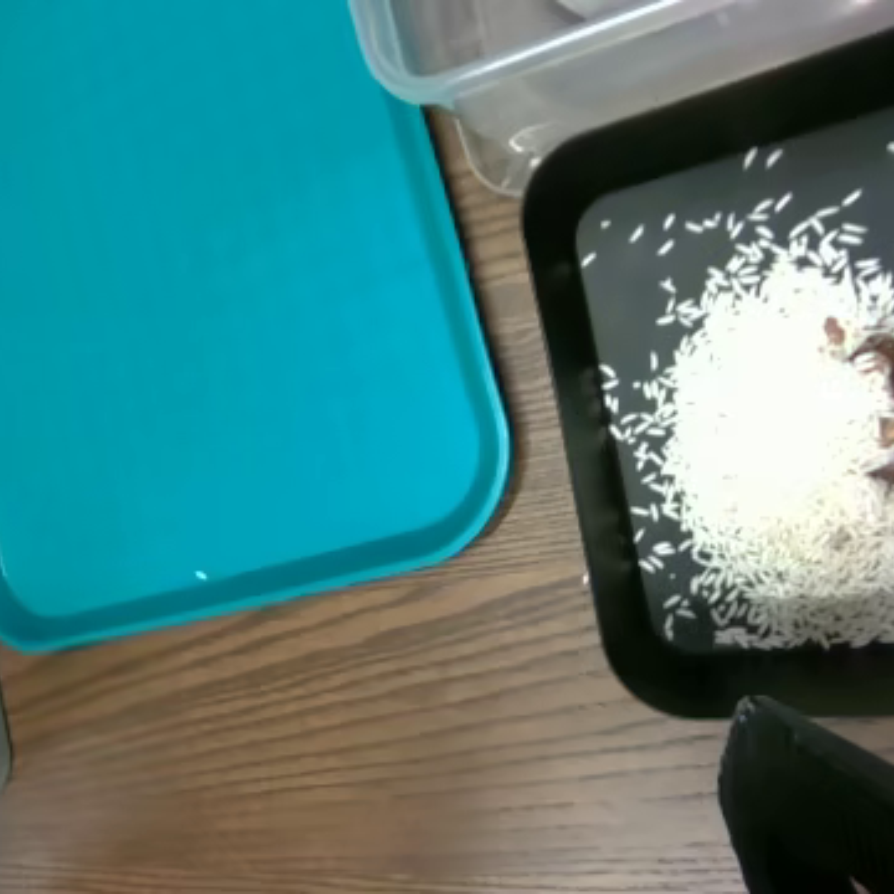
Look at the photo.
**Along the approach vector, what's the offset from the TCP to the teal tray at 222,438 in mm? No need to be exact. Answer in a sentence.**
I'd say 263 millimetres.

**how much do we shift the wrist sideways to center the fingers on the teal tray at 222,438
(Unit: mm) No need to be exact. Tell me briefly.**
Best guess: 52 millimetres to the left.

